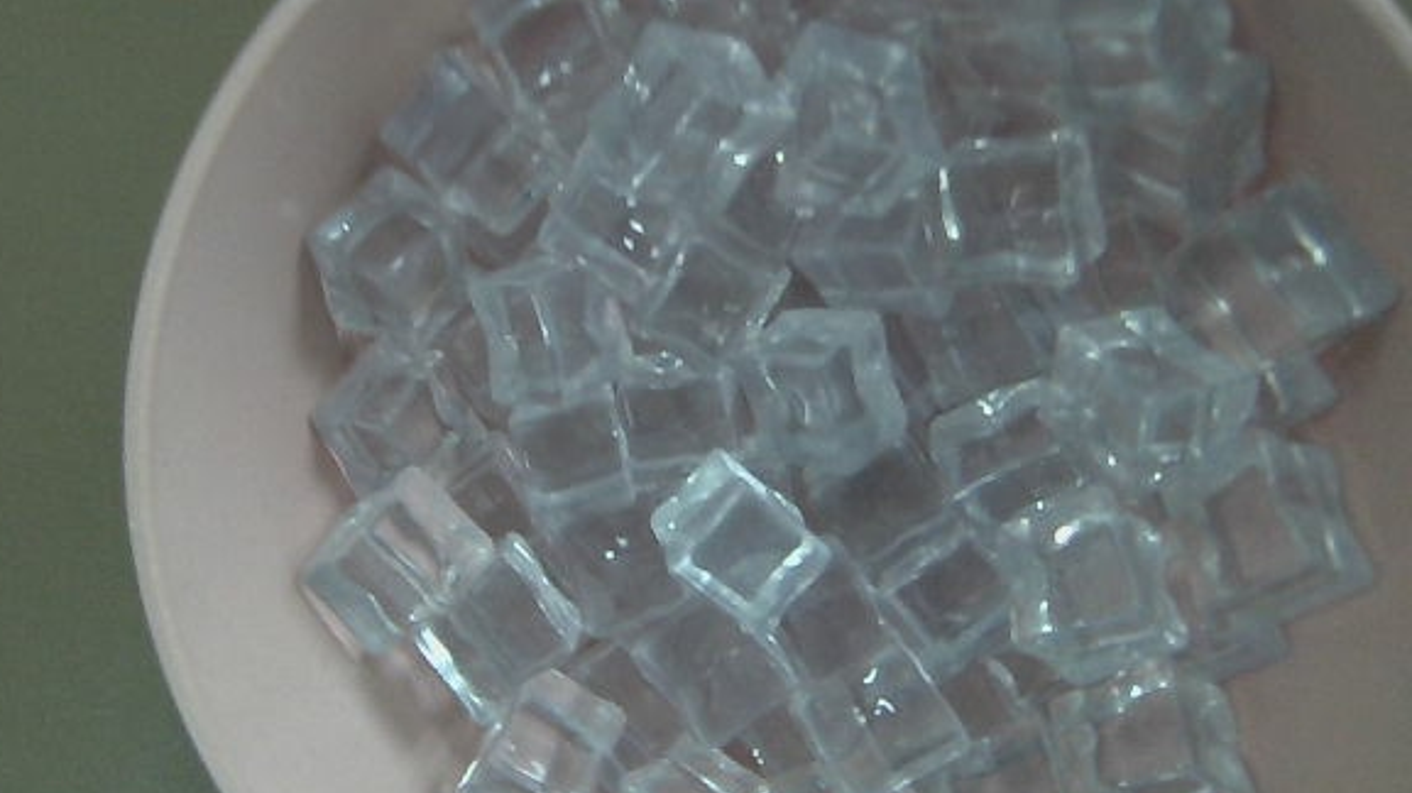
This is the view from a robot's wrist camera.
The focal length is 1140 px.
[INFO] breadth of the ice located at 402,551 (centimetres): 3.0
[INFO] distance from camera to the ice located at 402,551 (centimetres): 20.4
